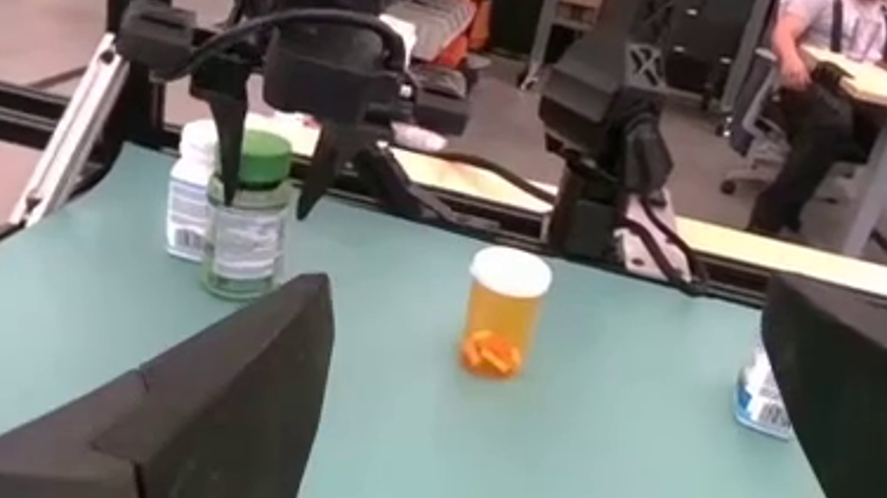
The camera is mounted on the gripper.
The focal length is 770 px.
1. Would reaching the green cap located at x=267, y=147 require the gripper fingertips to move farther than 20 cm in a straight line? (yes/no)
Yes.
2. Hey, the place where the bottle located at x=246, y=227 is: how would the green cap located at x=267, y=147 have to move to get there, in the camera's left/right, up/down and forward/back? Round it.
Left 1 cm, down 5 cm, back 0 cm.
